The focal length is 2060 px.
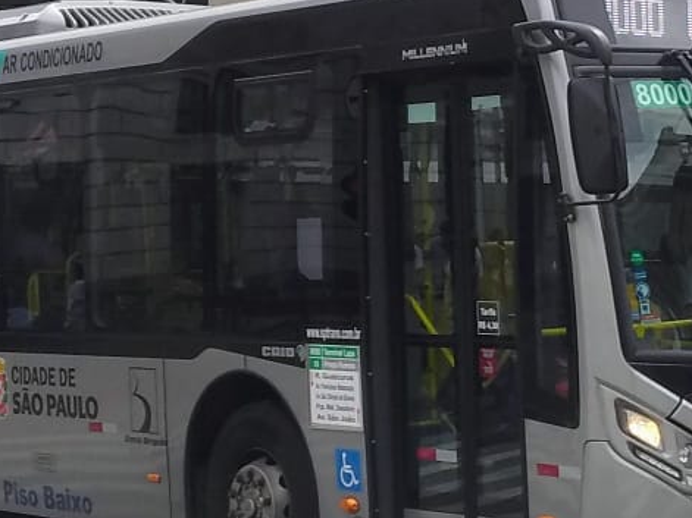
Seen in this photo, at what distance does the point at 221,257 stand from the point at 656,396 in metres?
3.14

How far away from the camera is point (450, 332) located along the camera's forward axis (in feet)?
34.3

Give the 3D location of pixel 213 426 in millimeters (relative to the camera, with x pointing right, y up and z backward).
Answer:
(-774, -980, -12041)

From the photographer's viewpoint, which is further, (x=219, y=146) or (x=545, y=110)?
(x=219, y=146)

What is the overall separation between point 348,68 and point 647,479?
2.87 meters

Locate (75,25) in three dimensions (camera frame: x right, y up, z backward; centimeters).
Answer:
(-182, 158, -1382)

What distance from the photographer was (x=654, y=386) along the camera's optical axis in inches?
376

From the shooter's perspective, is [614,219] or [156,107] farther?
[156,107]

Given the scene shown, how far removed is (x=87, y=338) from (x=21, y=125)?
5.31ft

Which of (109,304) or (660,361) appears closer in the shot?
(660,361)

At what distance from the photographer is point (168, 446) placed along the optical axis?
40.0 feet

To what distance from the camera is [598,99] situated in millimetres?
9506

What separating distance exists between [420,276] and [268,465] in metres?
1.66

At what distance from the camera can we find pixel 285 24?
11455 millimetres

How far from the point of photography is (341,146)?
1099 centimetres

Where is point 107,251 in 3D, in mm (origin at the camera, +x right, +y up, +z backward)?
(-1466, 45, -12649)

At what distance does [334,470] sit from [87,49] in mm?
3539

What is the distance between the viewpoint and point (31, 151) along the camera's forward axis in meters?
13.4

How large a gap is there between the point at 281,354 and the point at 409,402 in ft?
3.00

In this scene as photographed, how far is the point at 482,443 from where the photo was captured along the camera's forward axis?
10.2 metres

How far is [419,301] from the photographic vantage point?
34.9 ft
